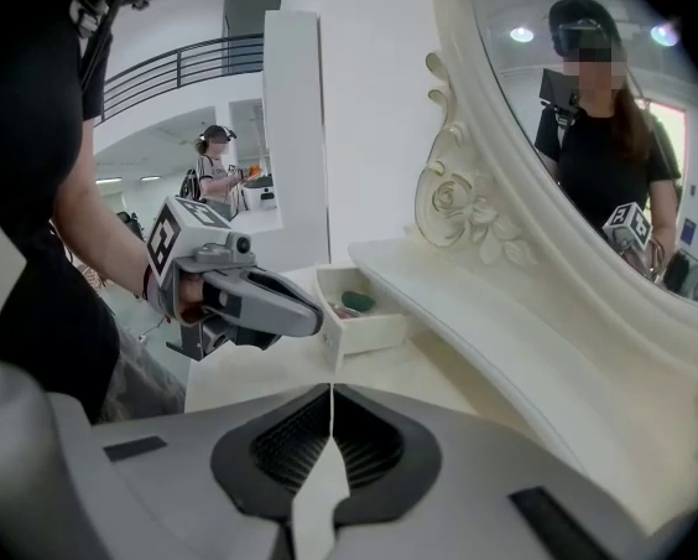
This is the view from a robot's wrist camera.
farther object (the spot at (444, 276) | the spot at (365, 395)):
The spot at (444, 276)
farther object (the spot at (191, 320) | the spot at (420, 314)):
The spot at (420, 314)
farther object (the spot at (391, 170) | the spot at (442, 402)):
The spot at (391, 170)
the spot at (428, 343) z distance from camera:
25.8 centimetres
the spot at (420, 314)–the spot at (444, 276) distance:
9.5 centimetres
